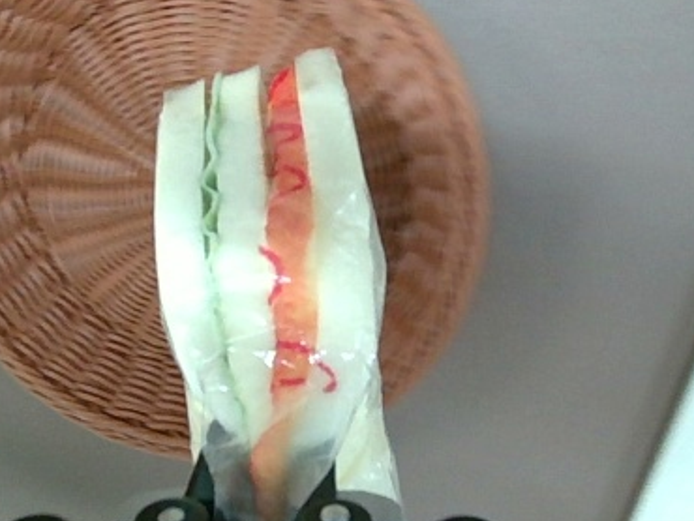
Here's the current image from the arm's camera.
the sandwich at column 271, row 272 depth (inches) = 6.1
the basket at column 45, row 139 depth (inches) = 15.8
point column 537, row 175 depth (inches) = 15.6
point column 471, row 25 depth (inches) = 14.7
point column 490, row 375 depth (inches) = 17.3
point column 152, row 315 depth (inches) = 16.9
